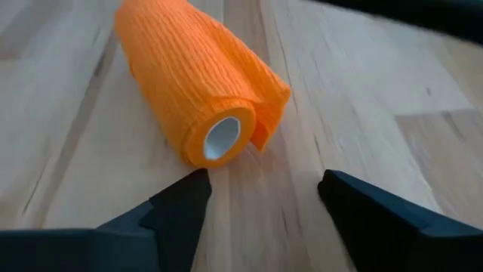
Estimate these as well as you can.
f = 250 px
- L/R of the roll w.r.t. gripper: Left.
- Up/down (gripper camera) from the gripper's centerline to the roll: Up.
